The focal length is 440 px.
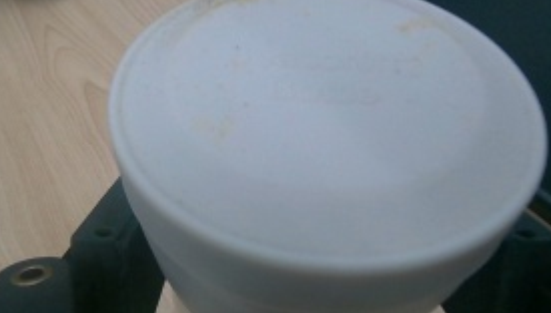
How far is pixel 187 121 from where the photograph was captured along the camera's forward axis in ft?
0.205

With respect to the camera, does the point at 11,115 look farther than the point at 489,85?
Yes

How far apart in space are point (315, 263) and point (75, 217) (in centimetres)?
18.1

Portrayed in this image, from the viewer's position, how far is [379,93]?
0.224ft

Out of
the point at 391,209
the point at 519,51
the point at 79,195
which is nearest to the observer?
the point at 391,209

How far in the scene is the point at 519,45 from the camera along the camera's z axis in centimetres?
28.2

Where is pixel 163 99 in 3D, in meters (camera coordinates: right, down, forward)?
(-0.017, -0.009, 0.064)

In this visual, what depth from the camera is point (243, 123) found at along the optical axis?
2.48 inches

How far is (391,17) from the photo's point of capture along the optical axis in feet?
0.263

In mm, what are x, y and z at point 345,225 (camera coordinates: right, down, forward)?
(9, 9, 55)

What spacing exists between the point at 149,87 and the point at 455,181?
4.6 cm

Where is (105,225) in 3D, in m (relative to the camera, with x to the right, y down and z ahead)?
(-0.030, 0.012, 0.076)

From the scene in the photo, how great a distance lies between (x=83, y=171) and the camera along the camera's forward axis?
21.9 cm

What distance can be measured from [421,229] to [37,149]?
0.744ft

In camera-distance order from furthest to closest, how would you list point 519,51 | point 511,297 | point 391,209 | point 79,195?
point 519,51
point 79,195
point 511,297
point 391,209

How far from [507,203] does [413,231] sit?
0.043 ft

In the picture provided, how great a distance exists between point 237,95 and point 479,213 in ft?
0.121

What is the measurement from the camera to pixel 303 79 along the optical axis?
6.9 centimetres

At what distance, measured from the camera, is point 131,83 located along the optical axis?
65mm

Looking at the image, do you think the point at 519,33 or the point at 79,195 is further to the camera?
the point at 519,33

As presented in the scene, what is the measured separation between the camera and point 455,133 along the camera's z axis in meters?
0.064

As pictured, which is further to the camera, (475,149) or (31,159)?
(31,159)
